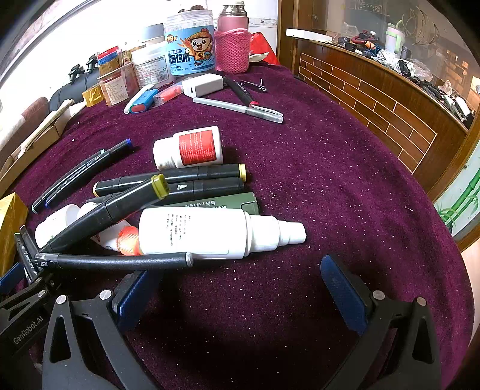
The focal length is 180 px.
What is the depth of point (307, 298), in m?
0.097
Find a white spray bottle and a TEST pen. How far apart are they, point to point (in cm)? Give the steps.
White spray bottle: at (216, 232), depth ≈ 9.4 cm
TEST pen: at (117, 261), depth ≈ 8.0 cm
Difference across the image ≈ 5.7 cm
Depth difference = 9.4 - 8.0 = 1.4 cm
Total distance = √(difference across the image² + depth difference²) = √(5.7² + 1.4²) = 5.9 cm
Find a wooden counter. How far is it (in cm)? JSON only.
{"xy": [375, 99], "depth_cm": 52.5}
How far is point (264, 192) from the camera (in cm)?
14.5
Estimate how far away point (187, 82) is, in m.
0.251
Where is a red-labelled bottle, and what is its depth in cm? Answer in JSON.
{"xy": [189, 147], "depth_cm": 13.5}
